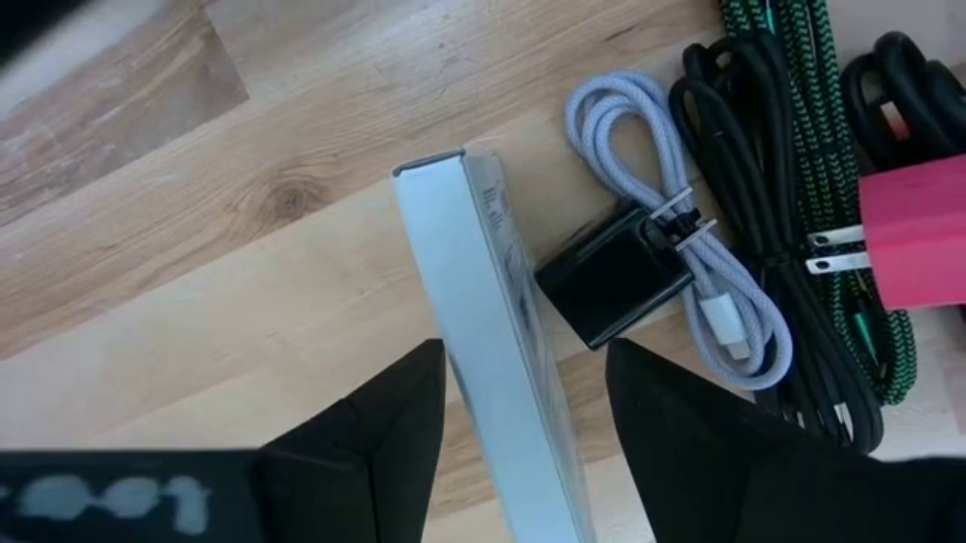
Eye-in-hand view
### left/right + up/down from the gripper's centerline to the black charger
right: 2.7 cm / up: 0.5 cm

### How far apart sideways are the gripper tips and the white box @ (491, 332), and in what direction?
left: 0.9 cm

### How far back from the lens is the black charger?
14.6 cm

